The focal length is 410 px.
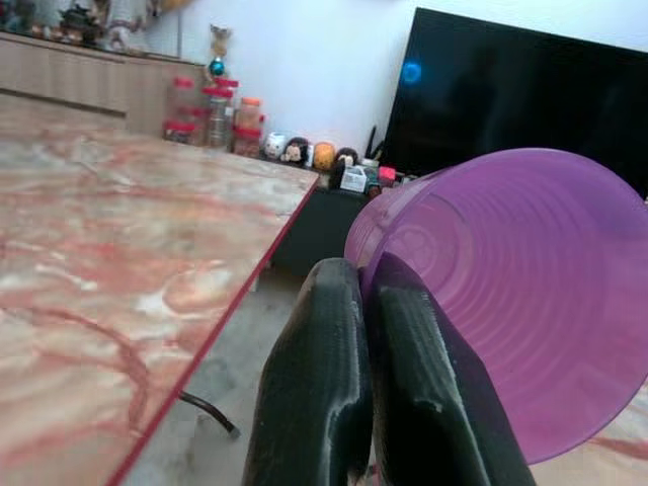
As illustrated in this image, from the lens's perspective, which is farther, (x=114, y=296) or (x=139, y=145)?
(x=139, y=145)

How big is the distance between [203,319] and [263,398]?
1.128 ft

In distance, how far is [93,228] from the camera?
51.3 cm

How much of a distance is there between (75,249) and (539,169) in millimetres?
486

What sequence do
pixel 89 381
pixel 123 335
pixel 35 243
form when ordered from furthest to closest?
pixel 35 243
pixel 123 335
pixel 89 381

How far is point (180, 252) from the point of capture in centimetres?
49.8

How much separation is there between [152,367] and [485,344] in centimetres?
26.4

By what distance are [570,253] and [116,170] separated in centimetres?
78.6

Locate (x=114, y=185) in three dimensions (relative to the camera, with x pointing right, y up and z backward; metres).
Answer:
(-0.346, 0.097, -0.672)

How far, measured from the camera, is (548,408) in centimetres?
11.4

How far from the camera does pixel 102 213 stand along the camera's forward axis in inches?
22.08

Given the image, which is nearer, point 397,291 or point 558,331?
point 397,291

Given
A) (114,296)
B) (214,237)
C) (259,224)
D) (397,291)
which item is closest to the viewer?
(397,291)

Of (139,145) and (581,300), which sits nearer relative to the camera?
(581,300)

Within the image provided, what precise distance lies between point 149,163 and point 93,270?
47.0 centimetres

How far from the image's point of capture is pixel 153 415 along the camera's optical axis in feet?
0.905

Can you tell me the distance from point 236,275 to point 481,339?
364mm

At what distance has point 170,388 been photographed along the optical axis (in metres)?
0.303

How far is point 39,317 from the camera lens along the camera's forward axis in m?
0.343

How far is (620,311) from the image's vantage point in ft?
0.367

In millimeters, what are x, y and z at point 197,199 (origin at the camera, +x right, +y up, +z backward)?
(-215, 75, -689)

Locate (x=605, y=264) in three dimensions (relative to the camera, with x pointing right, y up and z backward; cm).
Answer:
(7.9, -0.6, -11.6)

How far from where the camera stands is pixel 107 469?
237 millimetres
